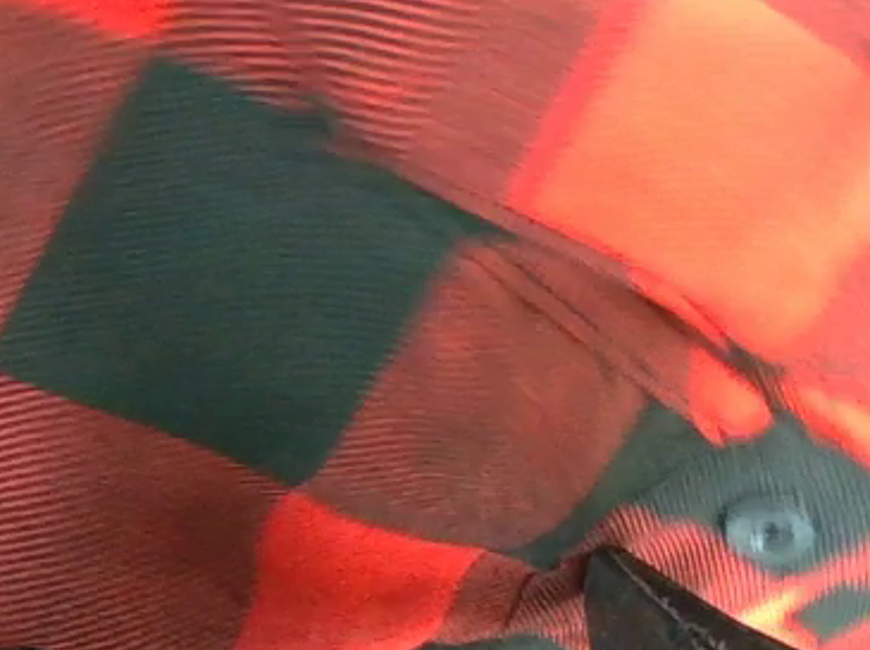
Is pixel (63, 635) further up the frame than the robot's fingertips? No.
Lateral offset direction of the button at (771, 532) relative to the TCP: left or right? For the button at (771, 532), it's right.
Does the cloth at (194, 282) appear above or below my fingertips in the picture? In the picture, the cloth at (194, 282) is above the fingertips.
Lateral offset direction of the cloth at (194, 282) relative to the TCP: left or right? For the cloth at (194, 282), it's left.
